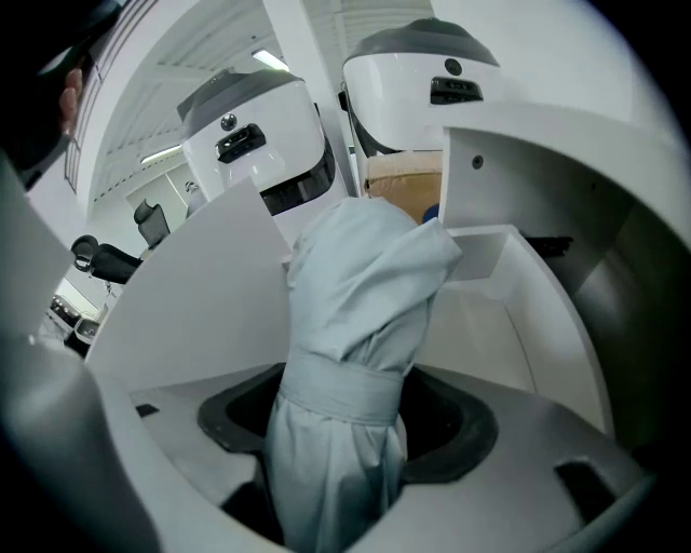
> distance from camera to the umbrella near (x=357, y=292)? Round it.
~0.07 m.
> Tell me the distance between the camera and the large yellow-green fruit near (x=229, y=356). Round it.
Not in the image.
